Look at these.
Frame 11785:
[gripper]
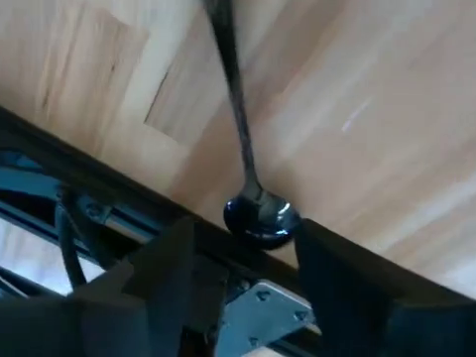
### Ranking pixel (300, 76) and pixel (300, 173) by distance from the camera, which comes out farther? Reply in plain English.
Depth comparison of pixel (300, 76) and pixel (300, 173): the farther is pixel (300, 173).

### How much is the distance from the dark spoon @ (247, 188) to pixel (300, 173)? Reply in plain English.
The distance from the dark spoon @ (247, 188) to pixel (300, 173) is 3.2 cm.

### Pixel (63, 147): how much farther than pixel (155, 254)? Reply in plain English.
The offset in depth of pixel (63, 147) relative to pixel (155, 254) is 11.0 cm.

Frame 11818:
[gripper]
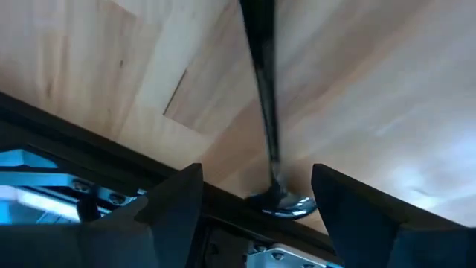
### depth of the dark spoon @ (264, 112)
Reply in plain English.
Along the camera's viewing axis, the dark spoon @ (264, 112) is 11.7 cm out.

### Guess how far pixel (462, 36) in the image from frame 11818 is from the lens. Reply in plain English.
Pixel (462, 36) in the image from frame 11818 lies at roughly 8.0 cm from the camera.

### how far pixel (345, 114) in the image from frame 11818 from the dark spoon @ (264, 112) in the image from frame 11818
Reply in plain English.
The direct distance between pixel (345, 114) in the image from frame 11818 and the dark spoon @ (264, 112) in the image from frame 11818 works out to 3.7 cm.

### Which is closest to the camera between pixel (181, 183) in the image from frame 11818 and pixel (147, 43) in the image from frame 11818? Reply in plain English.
Comparing pixel (181, 183) in the image from frame 11818 and pixel (147, 43) in the image from frame 11818, the smaller distance from the camera belongs to pixel (181, 183) in the image from frame 11818.

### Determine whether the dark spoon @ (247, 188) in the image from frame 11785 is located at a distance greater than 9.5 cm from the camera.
yes

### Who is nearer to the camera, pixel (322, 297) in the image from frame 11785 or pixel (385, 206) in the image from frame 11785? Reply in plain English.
Comparing how far pixel (322, 297) in the image from frame 11785 and pixel (385, 206) in the image from frame 11785 are from the camera, the nearer is pixel (322, 297) in the image from frame 11785.

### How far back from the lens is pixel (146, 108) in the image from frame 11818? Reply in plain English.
Pixel (146, 108) in the image from frame 11818 is at a depth of 12.8 cm.

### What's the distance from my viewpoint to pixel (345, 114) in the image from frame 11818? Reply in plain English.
The distance from the camera to pixel (345, 114) in the image from frame 11818 comes out to 11.0 cm.

